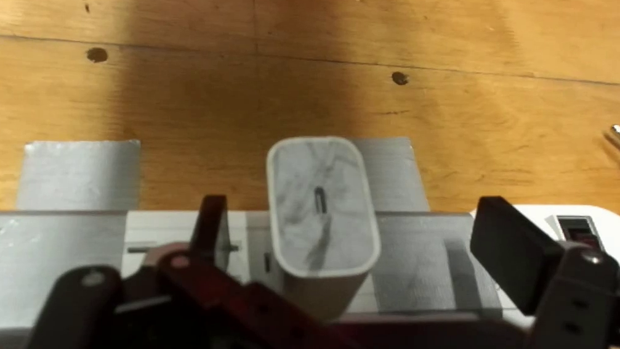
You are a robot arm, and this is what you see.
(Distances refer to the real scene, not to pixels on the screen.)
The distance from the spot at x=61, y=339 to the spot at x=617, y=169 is 28.0 cm.
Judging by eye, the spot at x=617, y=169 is 25.8 cm from the camera.
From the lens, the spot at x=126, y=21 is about 23.7 cm away.
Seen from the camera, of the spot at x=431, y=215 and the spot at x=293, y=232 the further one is the spot at x=431, y=215.
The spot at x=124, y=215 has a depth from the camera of 15.3 cm.
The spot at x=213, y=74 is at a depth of 23.2 cm.
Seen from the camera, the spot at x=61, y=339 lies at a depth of 8.0 cm.
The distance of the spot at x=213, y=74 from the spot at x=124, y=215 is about 10.4 cm.
